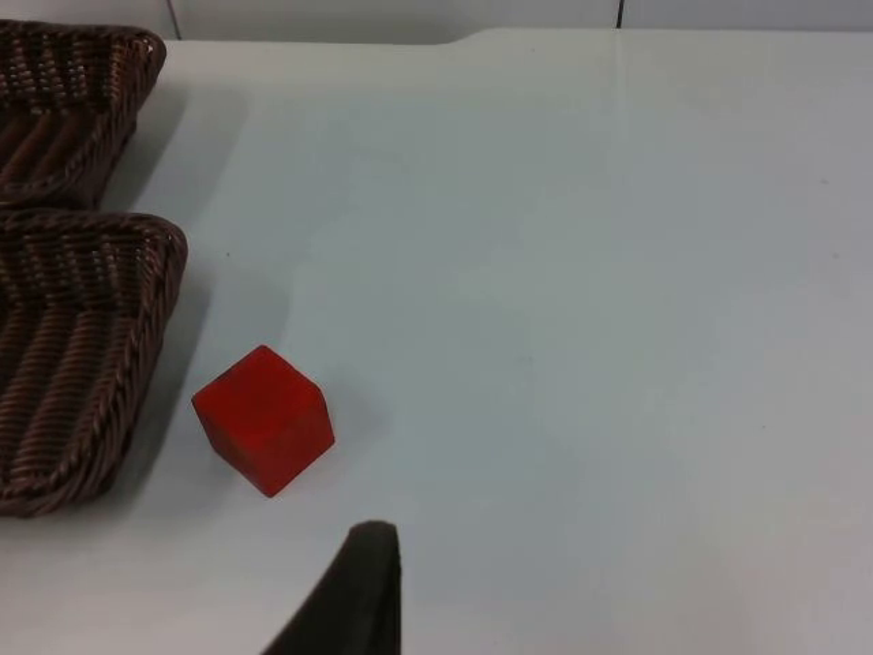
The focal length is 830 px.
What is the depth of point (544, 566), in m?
0.408
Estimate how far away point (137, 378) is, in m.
0.418
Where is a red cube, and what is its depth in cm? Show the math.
Pixel: (262, 415)
Endpoints: (225, 371), (307, 465)
Size in pixels = √((307 - 225)² + (465 - 371)²) = 125 px
True size ≈ 6.6 cm
Depth = focal length × true size / size in pixels = 830 × 6.6 / 125 = 43.8 cm
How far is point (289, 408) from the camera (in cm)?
41.5
